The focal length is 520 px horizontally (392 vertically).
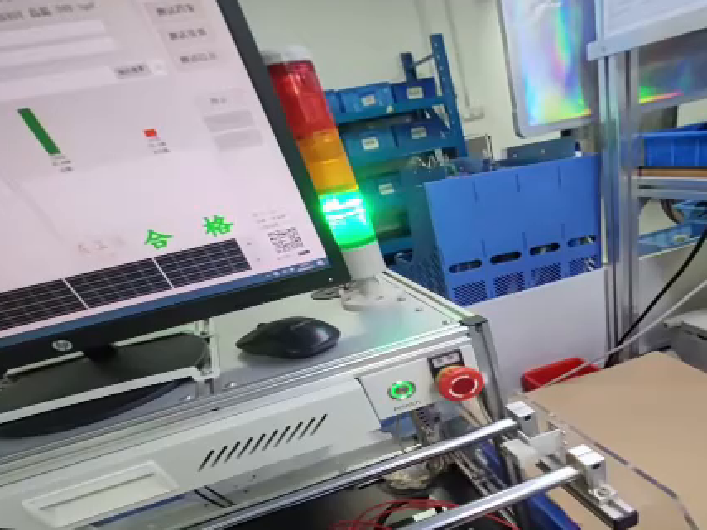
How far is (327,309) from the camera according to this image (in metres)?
0.577

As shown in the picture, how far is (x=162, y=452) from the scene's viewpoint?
37.2cm

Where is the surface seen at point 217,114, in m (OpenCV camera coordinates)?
(-0.093, -0.134, 0.446)

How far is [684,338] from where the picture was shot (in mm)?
927

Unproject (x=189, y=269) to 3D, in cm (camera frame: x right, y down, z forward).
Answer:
(-13.5, 1.0, 47.5)

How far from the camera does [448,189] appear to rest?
2.867 feet

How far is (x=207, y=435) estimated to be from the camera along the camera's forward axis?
37.9 cm

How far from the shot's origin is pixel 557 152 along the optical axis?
0.944 meters

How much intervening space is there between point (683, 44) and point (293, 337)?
1008 millimetres

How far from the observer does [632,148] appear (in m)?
0.847

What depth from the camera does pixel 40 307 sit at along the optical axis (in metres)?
0.458

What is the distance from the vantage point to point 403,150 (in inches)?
150.62

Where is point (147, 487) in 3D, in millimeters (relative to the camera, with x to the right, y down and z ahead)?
(-157, 219, 372)
